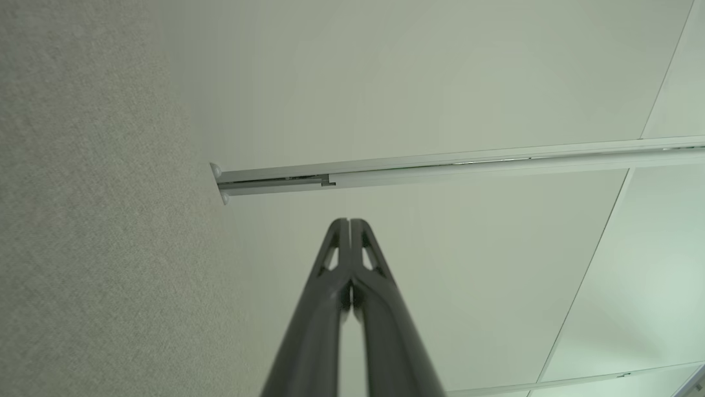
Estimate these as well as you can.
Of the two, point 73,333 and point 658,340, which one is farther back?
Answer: point 658,340
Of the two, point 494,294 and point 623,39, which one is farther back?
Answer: point 494,294
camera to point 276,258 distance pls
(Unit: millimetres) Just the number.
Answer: 886
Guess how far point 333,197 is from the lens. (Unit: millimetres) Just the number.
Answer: 807
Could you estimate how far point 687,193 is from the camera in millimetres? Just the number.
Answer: 875
